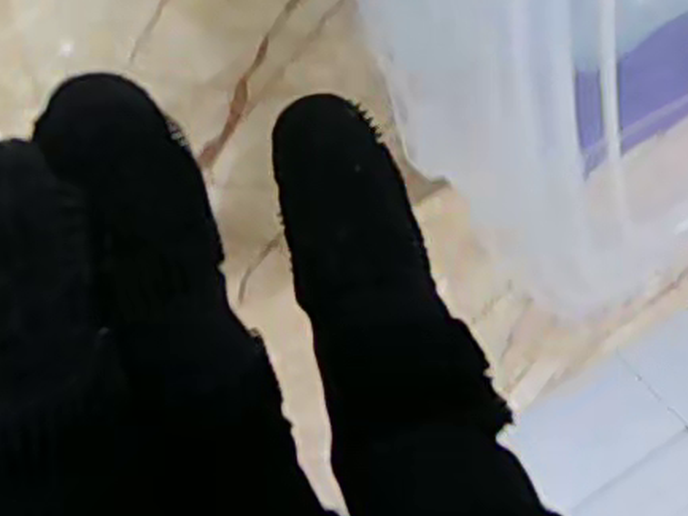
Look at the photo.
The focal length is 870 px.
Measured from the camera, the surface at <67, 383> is seven centimetres away.
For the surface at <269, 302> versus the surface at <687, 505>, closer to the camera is the surface at <269, 302>.
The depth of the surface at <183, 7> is eighteen centimetres.
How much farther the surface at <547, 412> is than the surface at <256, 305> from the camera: sixteen centimetres.
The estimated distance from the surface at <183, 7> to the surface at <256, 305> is eleven centimetres.
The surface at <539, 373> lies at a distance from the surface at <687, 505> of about nine centimetres.
